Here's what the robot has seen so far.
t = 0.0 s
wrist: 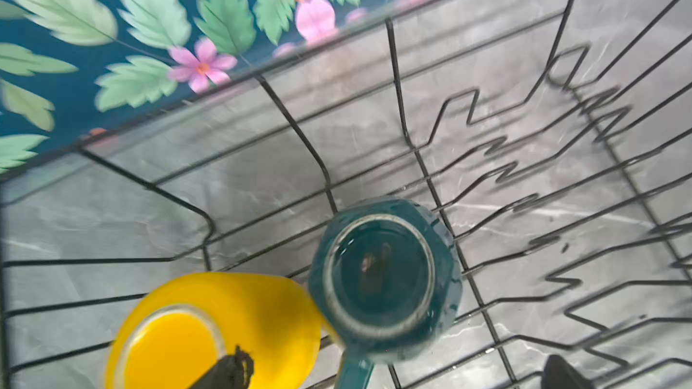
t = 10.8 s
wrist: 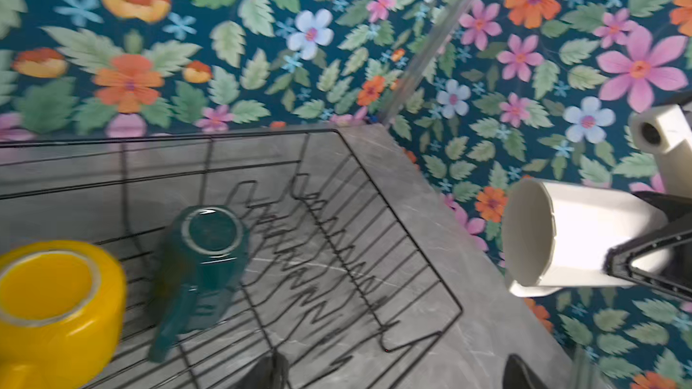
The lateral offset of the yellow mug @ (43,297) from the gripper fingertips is 227 millimeters to the left.
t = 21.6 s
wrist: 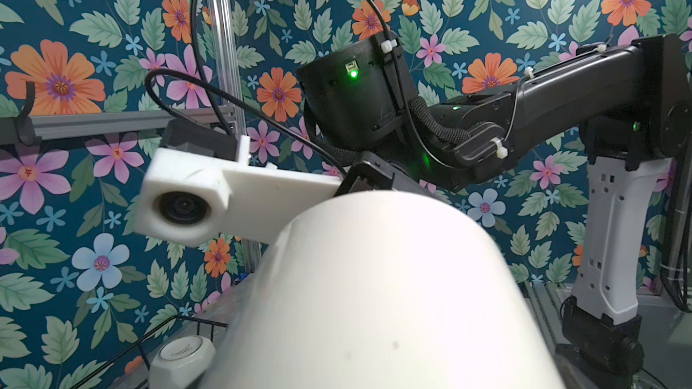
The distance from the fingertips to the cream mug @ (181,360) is 408 millimeters.
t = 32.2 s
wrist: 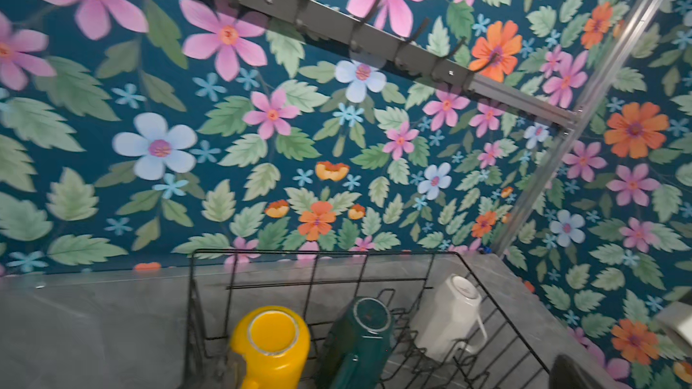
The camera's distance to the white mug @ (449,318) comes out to 482 millimeters.
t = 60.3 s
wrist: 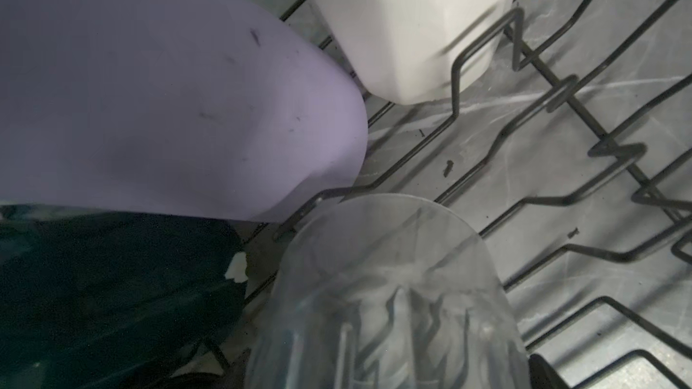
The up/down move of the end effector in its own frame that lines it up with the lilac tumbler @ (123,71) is 79 millimeters up.
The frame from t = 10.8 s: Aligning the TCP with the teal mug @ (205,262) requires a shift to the left.
